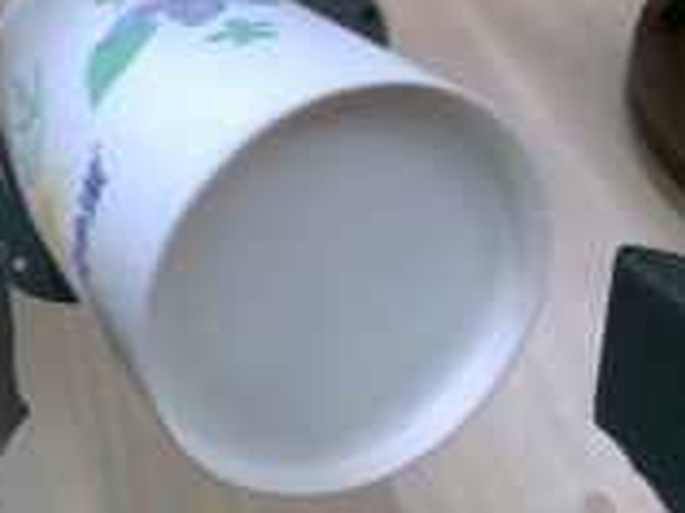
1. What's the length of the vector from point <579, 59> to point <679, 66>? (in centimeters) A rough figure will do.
3 centimeters
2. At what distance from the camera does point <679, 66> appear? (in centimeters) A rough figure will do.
21 centimeters
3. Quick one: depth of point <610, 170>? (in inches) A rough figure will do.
8 inches
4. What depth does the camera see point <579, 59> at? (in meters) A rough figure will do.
0.23 meters
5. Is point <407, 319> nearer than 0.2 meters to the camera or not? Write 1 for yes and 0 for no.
1
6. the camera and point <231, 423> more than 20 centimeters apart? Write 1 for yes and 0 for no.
0
